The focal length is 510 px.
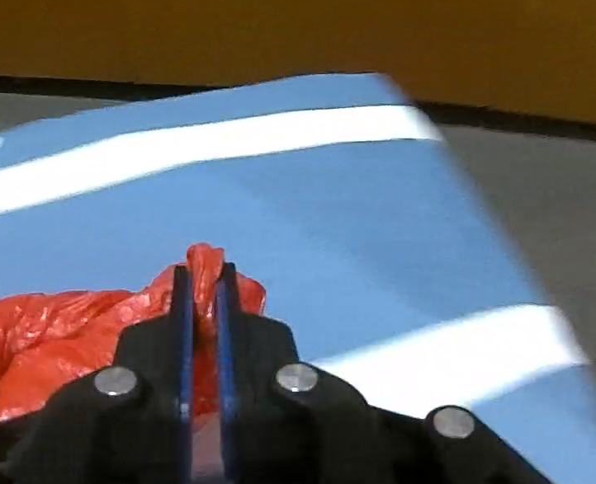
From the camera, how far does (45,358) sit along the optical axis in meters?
0.12

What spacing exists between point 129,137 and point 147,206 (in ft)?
0.17

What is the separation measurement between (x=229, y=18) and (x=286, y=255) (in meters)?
0.82

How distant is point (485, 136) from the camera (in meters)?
1.03

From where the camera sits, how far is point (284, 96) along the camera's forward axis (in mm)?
265

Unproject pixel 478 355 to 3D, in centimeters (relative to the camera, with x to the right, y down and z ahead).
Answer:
(6.5, 4.2, 17.0)

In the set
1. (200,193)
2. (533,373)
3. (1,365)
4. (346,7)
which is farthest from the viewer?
(346,7)

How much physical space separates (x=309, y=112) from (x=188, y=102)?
0.07 metres

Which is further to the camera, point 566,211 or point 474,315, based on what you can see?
point 566,211

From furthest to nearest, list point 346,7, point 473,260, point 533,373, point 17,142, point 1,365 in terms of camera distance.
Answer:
point 346,7 → point 17,142 → point 473,260 → point 533,373 → point 1,365

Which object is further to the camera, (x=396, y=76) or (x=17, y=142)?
(x=396, y=76)

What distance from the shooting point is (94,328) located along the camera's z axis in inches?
4.99

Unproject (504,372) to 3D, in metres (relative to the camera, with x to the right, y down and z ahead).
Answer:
(0.074, 0.048, 0.165)

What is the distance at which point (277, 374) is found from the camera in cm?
8.0

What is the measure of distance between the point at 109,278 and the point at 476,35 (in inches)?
34.34

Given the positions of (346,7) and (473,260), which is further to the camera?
(346,7)

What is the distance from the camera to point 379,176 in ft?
0.74

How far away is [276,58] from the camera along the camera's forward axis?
95.0cm

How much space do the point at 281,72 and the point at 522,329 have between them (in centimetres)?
89.0

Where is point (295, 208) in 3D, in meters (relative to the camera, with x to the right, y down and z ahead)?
(-0.001, -0.014, 0.213)

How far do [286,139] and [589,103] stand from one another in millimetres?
965

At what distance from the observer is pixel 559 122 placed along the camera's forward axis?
41.77 inches

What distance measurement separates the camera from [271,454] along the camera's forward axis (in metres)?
0.07
